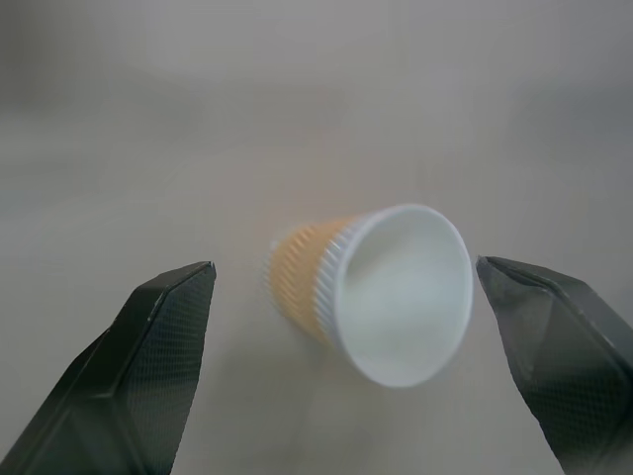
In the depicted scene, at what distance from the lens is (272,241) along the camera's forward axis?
0.24m

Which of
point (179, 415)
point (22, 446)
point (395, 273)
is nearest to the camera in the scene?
point (22, 446)

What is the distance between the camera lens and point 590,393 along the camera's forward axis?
64mm

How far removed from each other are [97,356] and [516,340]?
8.2 cm

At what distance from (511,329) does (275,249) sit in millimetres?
168

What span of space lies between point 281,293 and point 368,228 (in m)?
0.07

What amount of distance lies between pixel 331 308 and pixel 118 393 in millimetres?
120

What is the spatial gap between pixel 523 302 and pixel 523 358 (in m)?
0.01

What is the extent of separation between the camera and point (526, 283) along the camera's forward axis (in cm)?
8.0

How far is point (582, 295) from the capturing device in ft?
0.23

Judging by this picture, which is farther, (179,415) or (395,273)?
(395,273)

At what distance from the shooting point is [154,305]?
7.0 centimetres

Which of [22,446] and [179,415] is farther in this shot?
[179,415]

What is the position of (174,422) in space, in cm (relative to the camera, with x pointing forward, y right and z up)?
(7.4, -2.6, -3.5)

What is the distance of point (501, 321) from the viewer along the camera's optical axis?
9.1 cm

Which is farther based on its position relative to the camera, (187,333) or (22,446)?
(187,333)

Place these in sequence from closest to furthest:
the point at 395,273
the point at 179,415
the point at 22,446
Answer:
the point at 22,446 < the point at 179,415 < the point at 395,273

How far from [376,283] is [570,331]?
0.13m

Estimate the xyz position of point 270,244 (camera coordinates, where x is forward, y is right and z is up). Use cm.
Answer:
(23.8, -2.5, -0.4)

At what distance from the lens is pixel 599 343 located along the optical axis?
0.204 ft

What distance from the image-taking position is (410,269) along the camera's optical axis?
7.84 inches

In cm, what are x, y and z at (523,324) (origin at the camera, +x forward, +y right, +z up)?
(8.2, 4.5, -1.8)

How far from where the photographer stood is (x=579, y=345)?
0.217 ft
